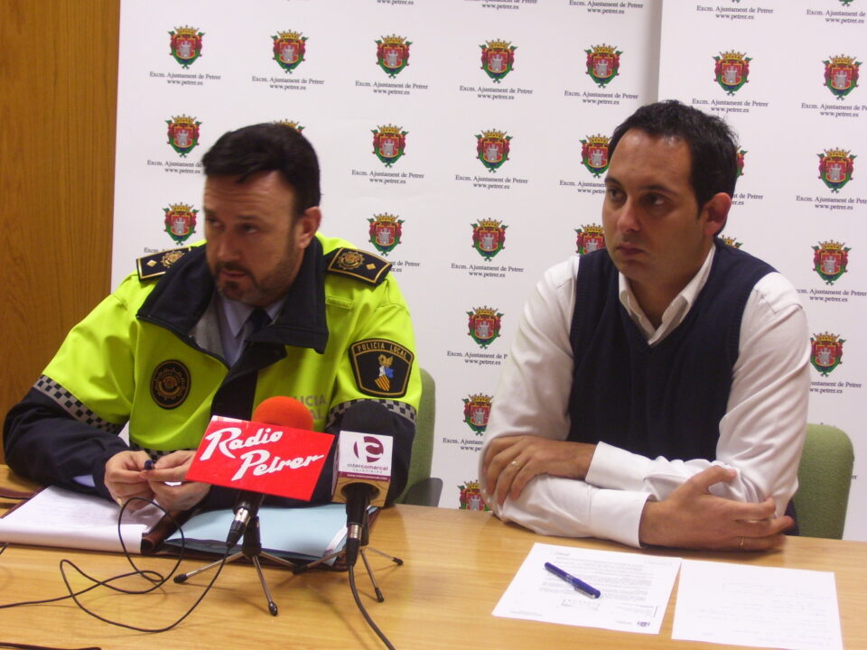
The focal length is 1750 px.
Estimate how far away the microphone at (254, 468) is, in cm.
227.4
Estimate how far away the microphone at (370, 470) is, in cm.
230.0
